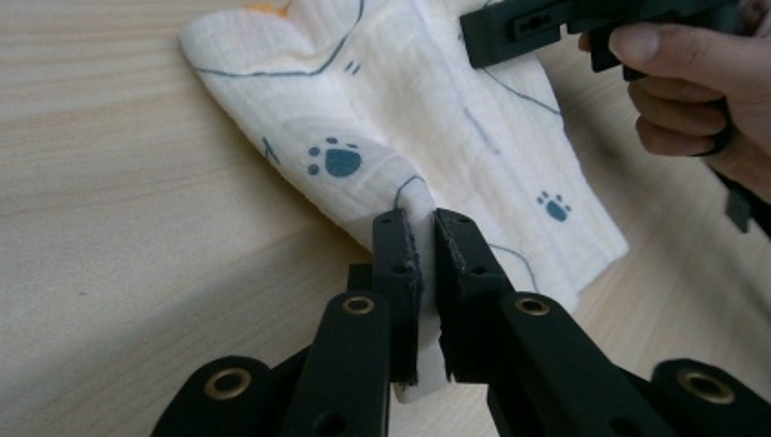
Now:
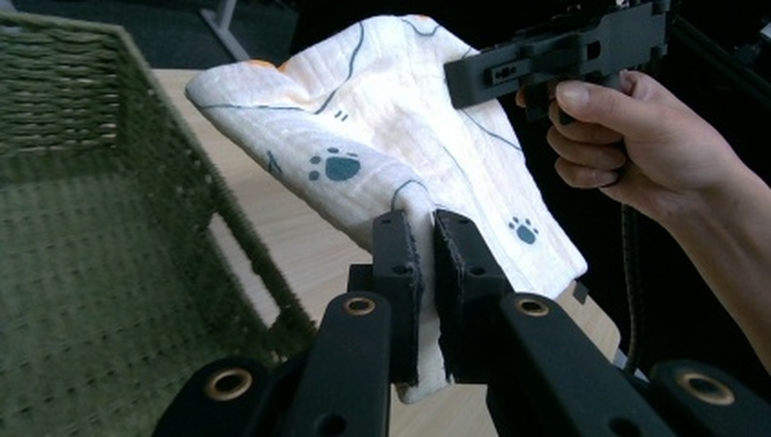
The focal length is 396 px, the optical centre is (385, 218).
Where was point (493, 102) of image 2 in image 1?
moved
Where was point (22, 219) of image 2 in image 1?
out of view
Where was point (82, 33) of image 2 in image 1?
out of view
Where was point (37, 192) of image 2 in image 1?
out of view
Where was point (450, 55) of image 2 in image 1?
moved
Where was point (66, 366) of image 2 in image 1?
out of view
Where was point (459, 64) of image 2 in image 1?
moved
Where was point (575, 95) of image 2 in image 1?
moved
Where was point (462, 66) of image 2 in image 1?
moved
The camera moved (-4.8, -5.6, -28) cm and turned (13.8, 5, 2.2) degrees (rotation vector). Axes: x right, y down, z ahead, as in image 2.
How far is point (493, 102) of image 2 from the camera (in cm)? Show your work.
Same point in image 1: it moved, so can't triangulate
Estimated depth ≈ 21.6 cm
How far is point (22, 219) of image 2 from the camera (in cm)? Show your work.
Same point in image 1: out of view, so can't triangulate
Estimated depth ≈ 27.2 cm
